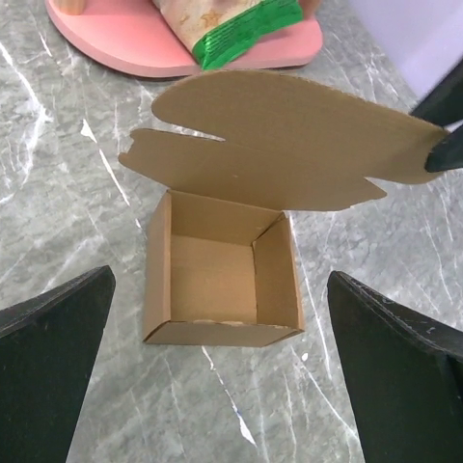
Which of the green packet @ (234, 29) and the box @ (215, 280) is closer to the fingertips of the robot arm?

the box

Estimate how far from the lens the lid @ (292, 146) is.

8.2 in

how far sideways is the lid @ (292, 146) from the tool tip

right: 1.5 in

